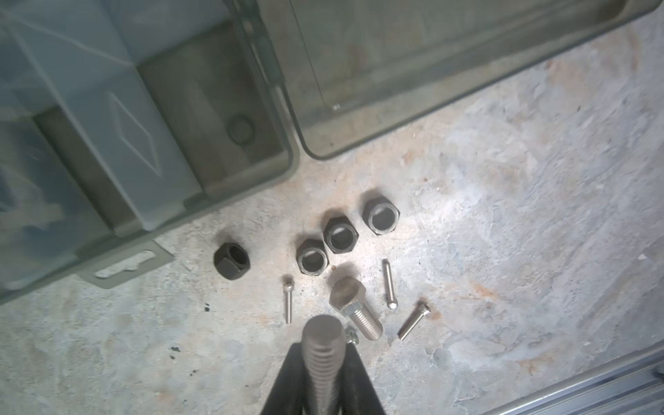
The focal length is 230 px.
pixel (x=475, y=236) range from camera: 0.170 m
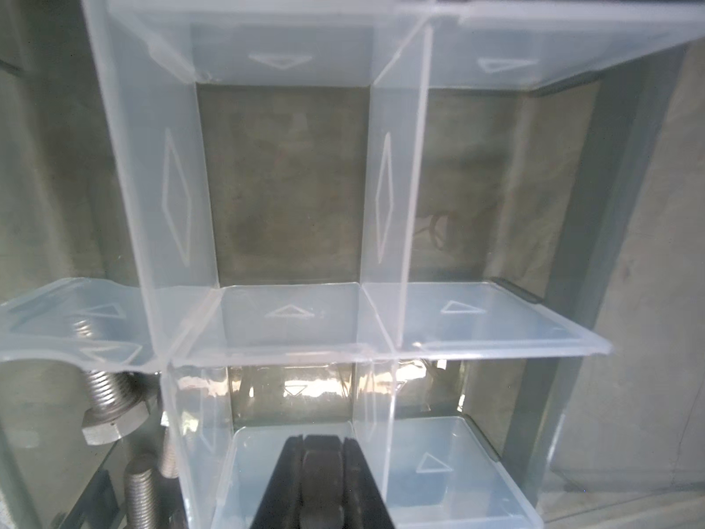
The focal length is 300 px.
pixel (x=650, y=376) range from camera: 0.186 m
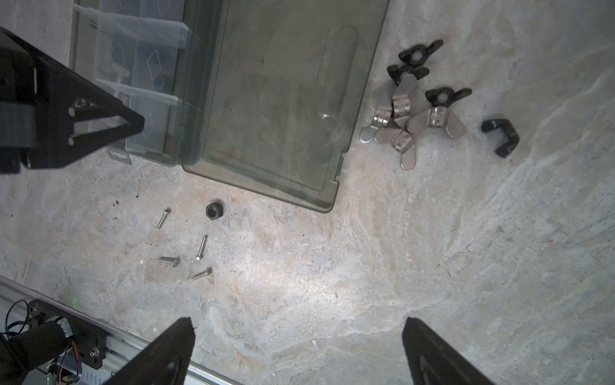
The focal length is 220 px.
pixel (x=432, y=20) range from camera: 0.226 m
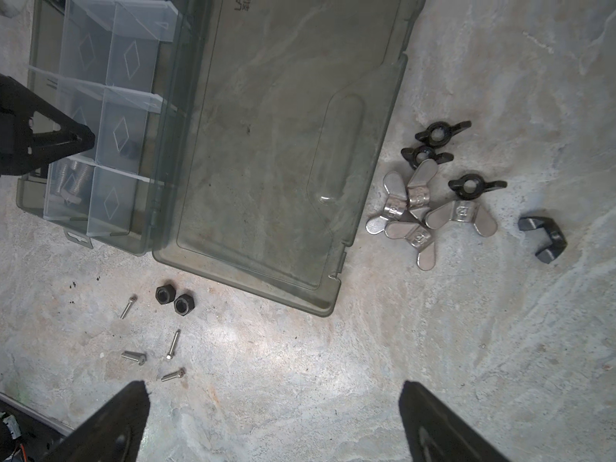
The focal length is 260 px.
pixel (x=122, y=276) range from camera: 0.314 m
